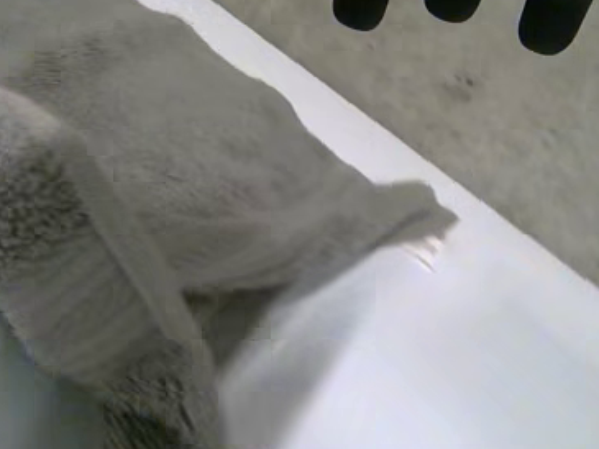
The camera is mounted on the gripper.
Please report how much more distance separates the camera from point column 539, row 410 than from point column 2, row 410. Report lengths in centimetres. Leave out the unit.
16.1
Depth reading at point column 235, row 431? Report lengths in centimetres. Leave out the unit.
21.5
What depth does the camera see point column 504, row 12 at? Report lengths in centimetres. Leave out the unit.
54.6
Now find how far point column 504, row 12 is from point column 235, row 431. Report lengths in centimetres. Leave out the unit.
45.7
How far is it from point column 539, row 410 over to point column 593, row 15? Report lengths in centimetres. Leave out the unit.
34.2
Estimate, in the real 3D scene, the distance from point column 555, row 277 to point column 2, row 410. Report lengths in centimetres. Leave out the unit.
46.2
Please tell me the depth of point column 589, row 249 as seen from the camera. Report lengths in centimetres. Leave out the unit.
57.9
What is the depth value of point column 593, row 15? Report lengths in centimetres. Leave out the unit.
52.3
